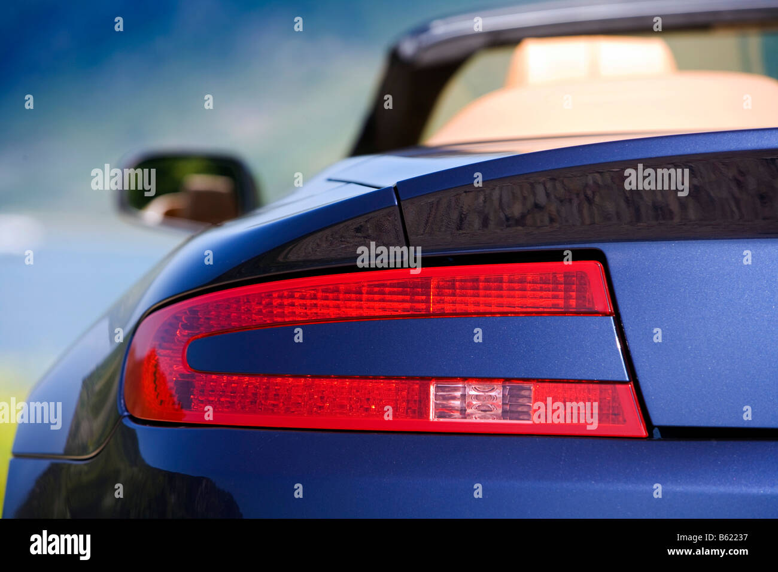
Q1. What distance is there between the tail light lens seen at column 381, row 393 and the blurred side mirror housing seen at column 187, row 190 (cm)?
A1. About 95.0 centimeters.

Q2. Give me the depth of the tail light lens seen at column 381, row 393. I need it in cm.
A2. I'd say 90.7 centimeters.

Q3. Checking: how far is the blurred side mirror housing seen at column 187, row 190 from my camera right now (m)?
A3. 1.765 meters.

